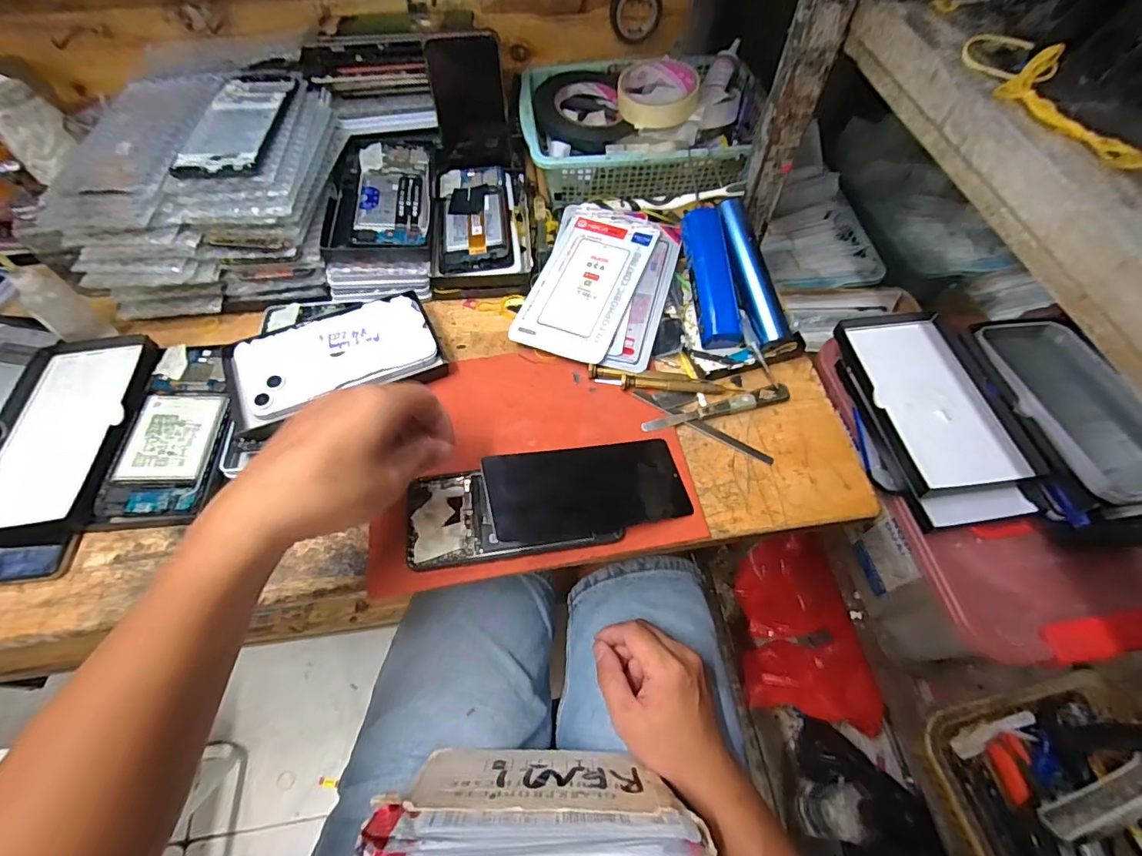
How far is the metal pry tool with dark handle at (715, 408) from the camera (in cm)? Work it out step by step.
Edge pixels: (641, 428), (788, 390)
Actual span across the line of sight ≈ 13.3 cm
Span in the image = √((788 - 641)² + (428 - 390)²) = 152 px
Focal length ≈ 510 px
Depth = focal length · actual span / span in the image = 510 · 13.3 / 152 = 44.6 cm
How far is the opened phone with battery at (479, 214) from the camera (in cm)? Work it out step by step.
Edge pixels: (474, 168), (474, 270)
Actual span across the line of sight ≈ 10.8 cm
Span in the image = 270 - 168 = 102 px
Depth = focal length · actual span / span in the image = 510 · 10.8 / 102 = 54.0 cm
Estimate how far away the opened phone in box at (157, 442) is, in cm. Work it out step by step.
Edge pixels: (221, 347), (138, 527)
Actual span across the line of sight ≈ 16.5 cm
Span in the image = √((221 - 138)² + (527 - 347)²) = 198 px
Depth = focal length · actual span / span in the image = 510 · 16.5 / 198 = 42.5 cm
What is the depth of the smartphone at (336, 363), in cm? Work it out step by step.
Edge pixels: (232, 391), (432, 329)
Actual span across the line of sight ≈ 18.3 cm
Span in the image = √((432 - 232)² + (391 - 329)²) = 209 px
Depth = focal length · actual span / span in the image = 510 · 18.3 / 209 = 44.7 cm
